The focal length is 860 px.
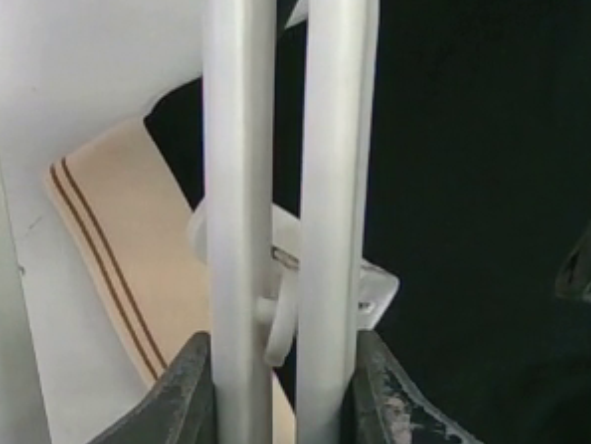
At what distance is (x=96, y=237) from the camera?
24.7cm

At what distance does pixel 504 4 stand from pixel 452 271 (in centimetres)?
7.3

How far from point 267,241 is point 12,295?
0.04m

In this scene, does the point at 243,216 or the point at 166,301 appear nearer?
the point at 243,216

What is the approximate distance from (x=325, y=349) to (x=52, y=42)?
17.2cm

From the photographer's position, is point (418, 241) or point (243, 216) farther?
point (418, 241)

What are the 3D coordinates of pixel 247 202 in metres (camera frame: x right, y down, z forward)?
(-0.006, -0.002, 0.107)

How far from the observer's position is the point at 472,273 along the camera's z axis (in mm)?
234

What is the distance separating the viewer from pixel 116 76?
0.812 ft

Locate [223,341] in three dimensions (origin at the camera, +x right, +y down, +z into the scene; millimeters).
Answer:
(-9, 16, 113)

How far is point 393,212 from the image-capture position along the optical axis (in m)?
0.24

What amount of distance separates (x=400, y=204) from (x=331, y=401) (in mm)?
129

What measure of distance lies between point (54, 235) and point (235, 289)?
0.502ft

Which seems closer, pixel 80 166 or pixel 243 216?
pixel 243 216

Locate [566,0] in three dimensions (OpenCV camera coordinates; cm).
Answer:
(7.3, -5.9, 23.2)

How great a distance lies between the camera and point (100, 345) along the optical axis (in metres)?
0.25

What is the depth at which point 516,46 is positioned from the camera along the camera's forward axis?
0.23 m

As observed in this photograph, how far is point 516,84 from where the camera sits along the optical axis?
23.3cm

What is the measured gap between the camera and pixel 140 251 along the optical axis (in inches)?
9.71

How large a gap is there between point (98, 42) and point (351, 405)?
6.49 inches

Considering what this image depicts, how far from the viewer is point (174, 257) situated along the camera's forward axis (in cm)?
24.5
